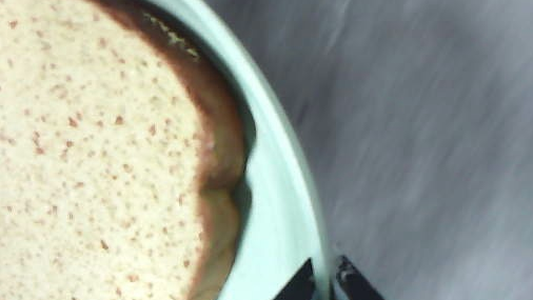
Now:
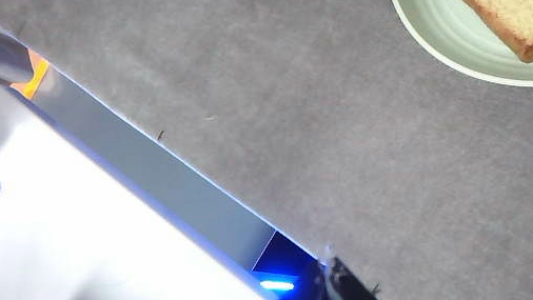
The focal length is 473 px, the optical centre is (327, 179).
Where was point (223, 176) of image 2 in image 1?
out of view
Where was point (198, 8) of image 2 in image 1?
out of view
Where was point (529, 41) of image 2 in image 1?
hidden
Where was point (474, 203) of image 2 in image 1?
out of view
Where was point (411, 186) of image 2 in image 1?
out of view
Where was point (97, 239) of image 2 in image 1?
out of view
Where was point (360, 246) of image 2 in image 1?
out of view
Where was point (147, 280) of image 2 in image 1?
out of view
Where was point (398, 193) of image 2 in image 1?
out of view
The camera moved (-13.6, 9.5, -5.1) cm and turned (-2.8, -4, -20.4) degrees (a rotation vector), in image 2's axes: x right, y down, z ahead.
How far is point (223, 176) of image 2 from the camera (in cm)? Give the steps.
Same point in image 1: out of view, so can't triangulate
Depth by eye ~ 36.8 cm
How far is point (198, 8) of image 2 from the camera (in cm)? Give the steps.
Same point in image 1: out of view, so can't triangulate
Depth by eye ~ 40.0 cm
